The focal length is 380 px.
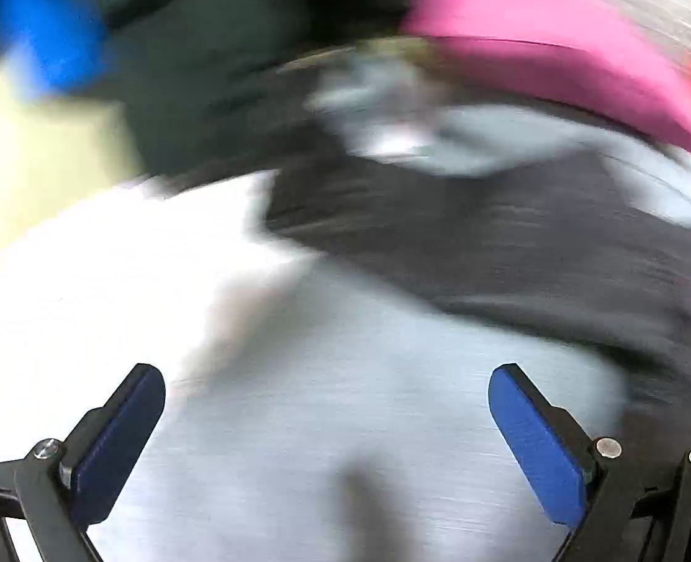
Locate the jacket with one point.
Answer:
(544, 235)

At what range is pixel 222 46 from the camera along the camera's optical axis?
208 mm

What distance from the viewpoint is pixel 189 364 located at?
0.626ft

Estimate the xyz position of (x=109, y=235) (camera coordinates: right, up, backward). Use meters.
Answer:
(-0.177, 0.032, -0.247)

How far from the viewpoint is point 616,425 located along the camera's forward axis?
149mm

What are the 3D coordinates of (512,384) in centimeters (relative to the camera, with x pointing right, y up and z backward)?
(4.3, -2.7, -8.9)

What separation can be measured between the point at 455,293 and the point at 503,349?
4.1 centimetres

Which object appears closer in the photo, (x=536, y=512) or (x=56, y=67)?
(x=536, y=512)

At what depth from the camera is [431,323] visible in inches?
8.20

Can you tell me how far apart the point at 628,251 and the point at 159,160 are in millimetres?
350

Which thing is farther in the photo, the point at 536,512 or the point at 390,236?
the point at 390,236

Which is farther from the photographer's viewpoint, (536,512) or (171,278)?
(171,278)

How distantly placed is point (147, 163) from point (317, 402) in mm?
192

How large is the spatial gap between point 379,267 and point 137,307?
15.3 cm

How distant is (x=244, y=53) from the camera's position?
21.6cm

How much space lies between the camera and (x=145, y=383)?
9.1 cm

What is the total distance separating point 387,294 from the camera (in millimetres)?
225

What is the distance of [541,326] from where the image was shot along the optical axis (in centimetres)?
18.7
